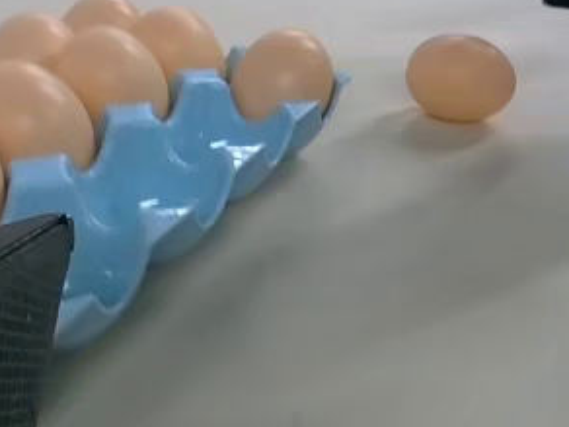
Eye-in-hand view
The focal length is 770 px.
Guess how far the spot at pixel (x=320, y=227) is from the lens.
0.278 meters.

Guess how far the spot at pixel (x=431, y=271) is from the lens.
0.256 meters.

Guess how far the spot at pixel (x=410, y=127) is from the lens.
0.353 meters.

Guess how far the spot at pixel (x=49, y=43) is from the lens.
0.300 meters.

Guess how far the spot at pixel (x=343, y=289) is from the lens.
0.247 meters.

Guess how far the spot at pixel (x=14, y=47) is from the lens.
0.294 meters.

